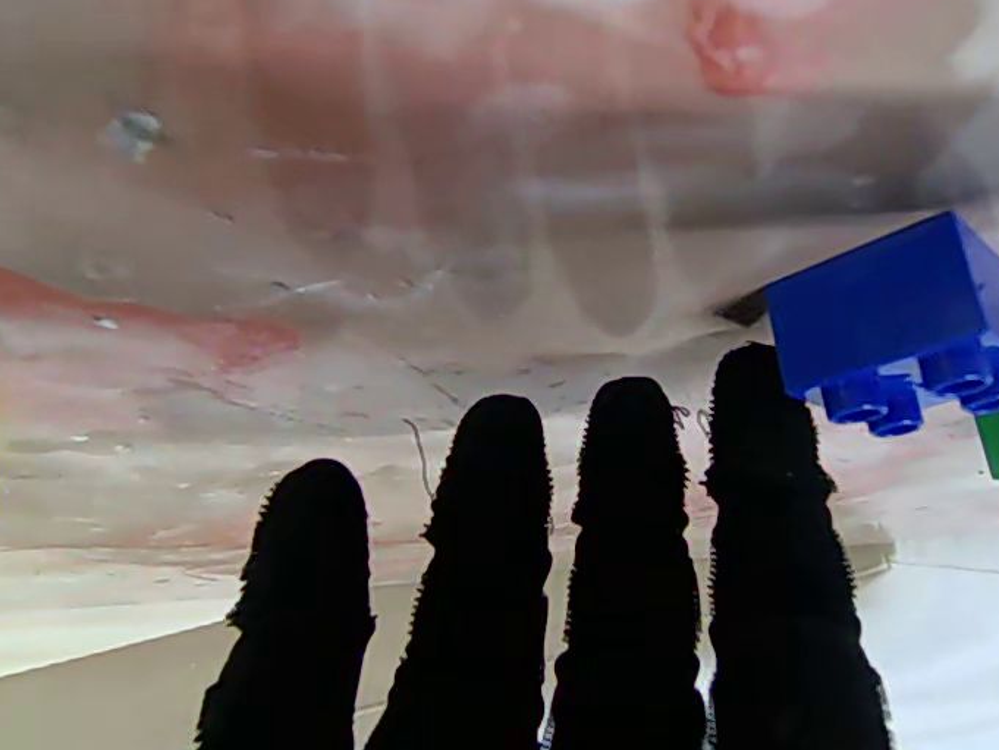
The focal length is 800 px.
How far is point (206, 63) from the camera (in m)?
0.08
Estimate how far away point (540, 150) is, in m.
0.09
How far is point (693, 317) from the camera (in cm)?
14.3
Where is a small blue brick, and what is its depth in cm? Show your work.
Pixel: (902, 320)
Edge pixels: (875, 241), (922, 406)
Apparent size = sqrt((922 - 875)^2 + (406 - 241)^2) = 172 px
Actual size: about 2.5 cm
Distance = focal length * actual size / apparent size = 800 * 2.5 / 172 = 11.6 cm
